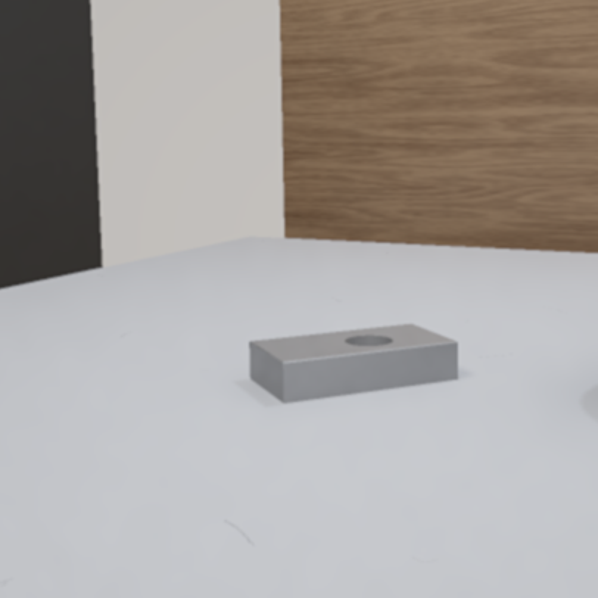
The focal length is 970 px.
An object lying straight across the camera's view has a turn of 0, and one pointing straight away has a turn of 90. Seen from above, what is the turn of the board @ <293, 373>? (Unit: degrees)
about 22 deg
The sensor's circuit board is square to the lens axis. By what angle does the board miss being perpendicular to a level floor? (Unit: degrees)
about 10 deg
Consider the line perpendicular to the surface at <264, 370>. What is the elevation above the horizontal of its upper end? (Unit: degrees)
about 0 deg
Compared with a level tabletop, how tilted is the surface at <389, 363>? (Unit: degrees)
about 90 deg
